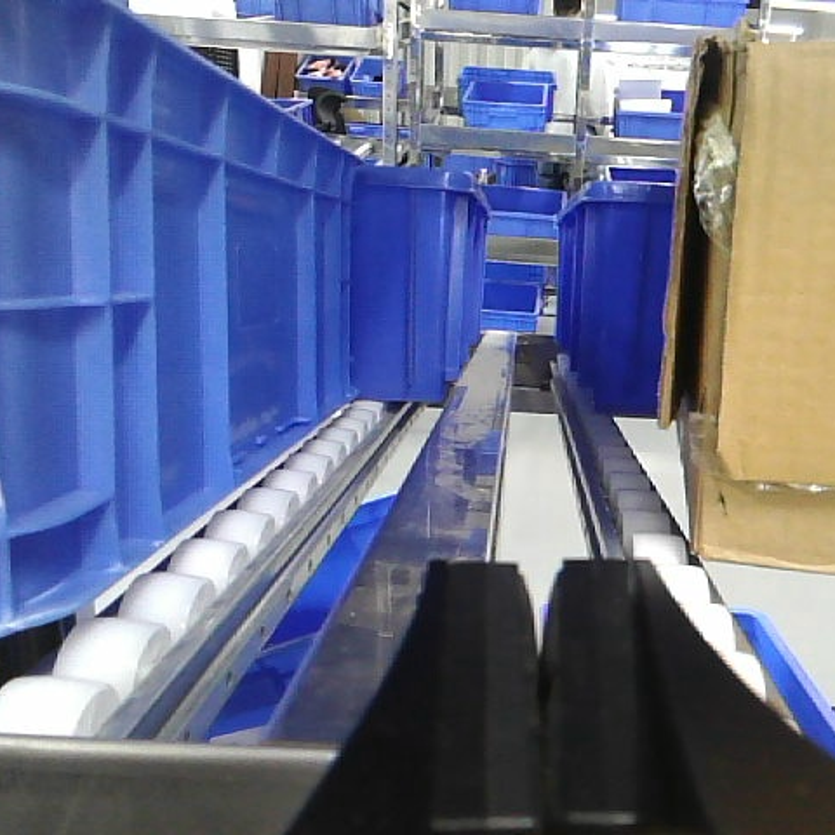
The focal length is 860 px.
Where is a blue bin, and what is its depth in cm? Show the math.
Location: (421, 218)
Endpoints: (412, 398), (421, 169)
Size in the image = √((421 − 412)² + (398 − 169)²) = 229 px
Physical size ≈ 16.4 cm
Depth = focal length × physical size ÷ size in the image = 860 × 16.4 ÷ 229 = 61.6 cm
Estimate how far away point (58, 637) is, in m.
0.27
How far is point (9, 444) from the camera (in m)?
0.22
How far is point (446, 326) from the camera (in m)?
0.62
